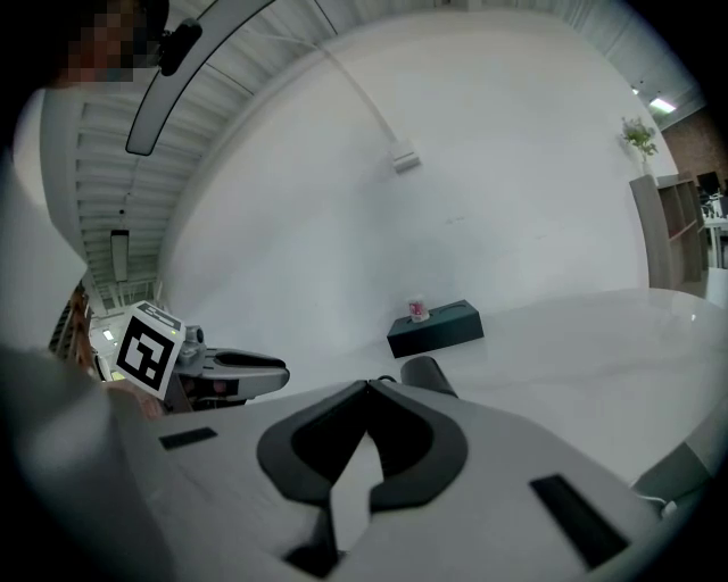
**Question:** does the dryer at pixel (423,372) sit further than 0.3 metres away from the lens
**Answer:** nope

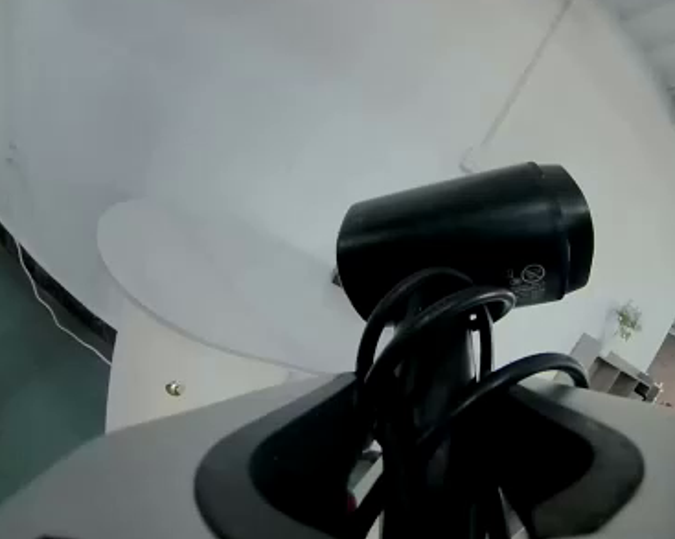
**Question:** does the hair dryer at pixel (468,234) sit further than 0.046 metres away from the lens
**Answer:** yep

